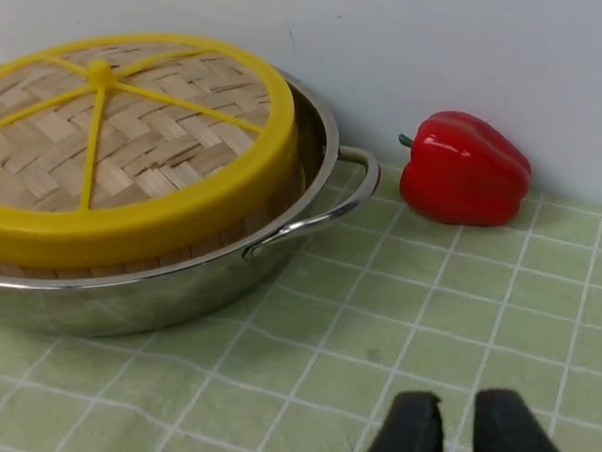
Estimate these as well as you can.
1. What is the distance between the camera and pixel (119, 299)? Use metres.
0.465 m
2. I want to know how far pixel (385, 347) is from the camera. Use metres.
0.499 m
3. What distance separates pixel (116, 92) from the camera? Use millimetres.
532 mm
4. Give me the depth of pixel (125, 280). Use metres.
0.450 m
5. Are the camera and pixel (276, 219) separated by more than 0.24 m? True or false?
True
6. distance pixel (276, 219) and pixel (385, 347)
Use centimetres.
10.1 cm
